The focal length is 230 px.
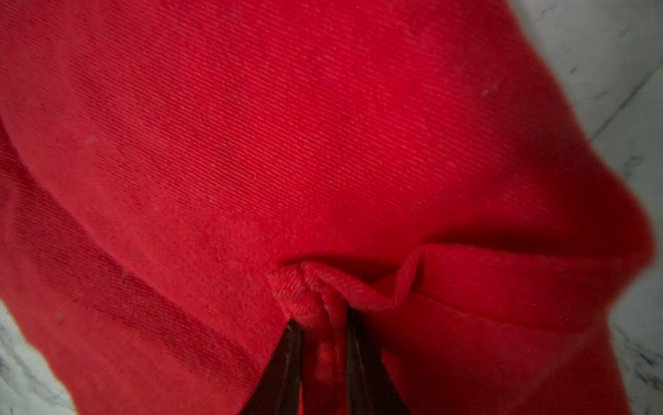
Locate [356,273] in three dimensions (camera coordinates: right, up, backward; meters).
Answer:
(0.012, -0.024, -0.082)

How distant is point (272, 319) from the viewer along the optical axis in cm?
9.1

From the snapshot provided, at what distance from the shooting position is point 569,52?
0.250 feet

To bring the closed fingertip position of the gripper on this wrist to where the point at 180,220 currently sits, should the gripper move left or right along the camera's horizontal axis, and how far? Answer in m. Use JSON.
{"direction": "left", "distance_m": 0.053}

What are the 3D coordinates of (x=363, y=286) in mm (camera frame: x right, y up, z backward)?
(13, -26, -76)

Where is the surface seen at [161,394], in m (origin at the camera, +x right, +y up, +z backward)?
(-0.071, -0.079, -0.102)

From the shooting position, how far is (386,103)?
0.064m

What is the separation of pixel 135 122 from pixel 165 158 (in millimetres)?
15

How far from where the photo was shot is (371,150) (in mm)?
69

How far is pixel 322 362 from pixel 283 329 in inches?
0.74

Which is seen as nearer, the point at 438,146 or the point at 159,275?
the point at 438,146

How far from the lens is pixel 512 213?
6.8 centimetres

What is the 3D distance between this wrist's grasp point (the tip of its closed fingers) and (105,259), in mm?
96

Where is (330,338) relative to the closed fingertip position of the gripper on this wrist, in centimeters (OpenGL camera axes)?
(0.2, 0.6, 1.5)

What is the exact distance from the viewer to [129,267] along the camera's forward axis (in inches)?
3.82

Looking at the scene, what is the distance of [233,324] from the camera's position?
3.76 inches

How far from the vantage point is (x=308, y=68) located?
2.61 inches

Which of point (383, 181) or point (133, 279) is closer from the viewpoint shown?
point (383, 181)

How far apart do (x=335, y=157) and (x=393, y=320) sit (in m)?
0.054

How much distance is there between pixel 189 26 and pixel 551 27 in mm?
115

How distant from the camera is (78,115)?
0.266ft

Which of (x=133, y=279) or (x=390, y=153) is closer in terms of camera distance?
(x=390, y=153)

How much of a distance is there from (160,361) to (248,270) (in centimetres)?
5.8

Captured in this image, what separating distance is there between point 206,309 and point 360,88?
0.097m
